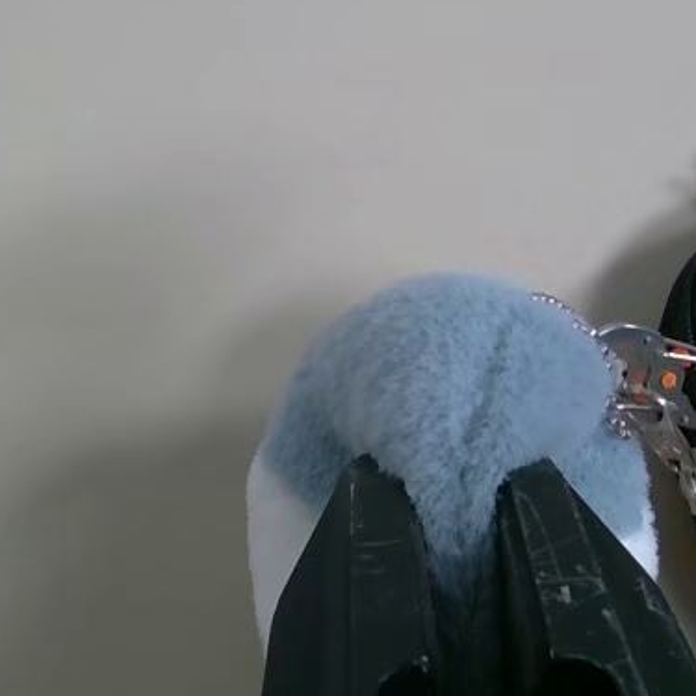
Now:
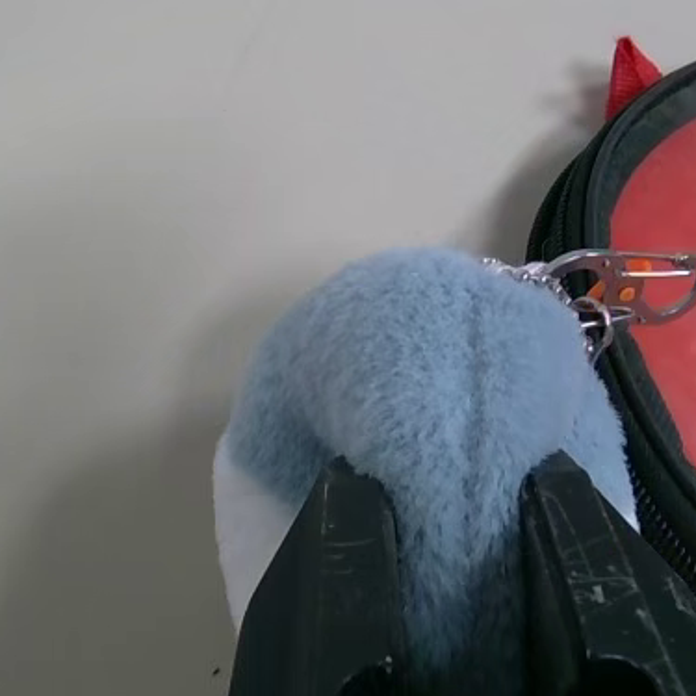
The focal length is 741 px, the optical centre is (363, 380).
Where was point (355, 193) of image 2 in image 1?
[473, 257]
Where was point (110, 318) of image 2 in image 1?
[230, 345]
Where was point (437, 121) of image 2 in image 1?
[557, 197]
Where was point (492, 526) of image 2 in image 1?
moved
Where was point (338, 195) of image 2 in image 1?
[457, 257]
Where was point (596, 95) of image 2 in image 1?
out of view
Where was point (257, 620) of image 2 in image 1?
on the gripper
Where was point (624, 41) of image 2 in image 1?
out of view
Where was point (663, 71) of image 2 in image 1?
out of view
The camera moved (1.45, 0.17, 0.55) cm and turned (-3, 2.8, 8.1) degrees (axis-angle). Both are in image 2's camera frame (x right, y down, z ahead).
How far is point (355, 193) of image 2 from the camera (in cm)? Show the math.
In image 1: (473, 257)
Lens distortion: small
Without the rotation = (473, 257) rotated by (3, -2.8, -8.1) degrees = (416, 206)
Disparity in x = 416 − 355 = 61 px
Pixels from centre = 416 − 363 = 53 px
Depth = (focal length × move right − pixels from centre × move ahead) / disparity = (741 × 1.45 − 53 × 0.55) / 61 = (1074.45 − 29.15) / 61 = 1045.3 / 61 = 17.1 cm
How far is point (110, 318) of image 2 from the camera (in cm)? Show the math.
In image 1: (230, 345)
Lens distortion: small
Without the rotation = (230, 345) rotated by (3, -2.8, -8.1) degrees = (185, 328)
Disparity in x = 185 − 110 = 75 px
Pixels from centre = 185 − 363 = -178 px
Depth = (focal length × move right − pixels from centre × move ahead) / disparity = (741 × 1.45 − (-178) × 0.55) / 75 = (1074.45 − (-97.9)) / 75 = 1172.35 / 75 = 15.6 cm
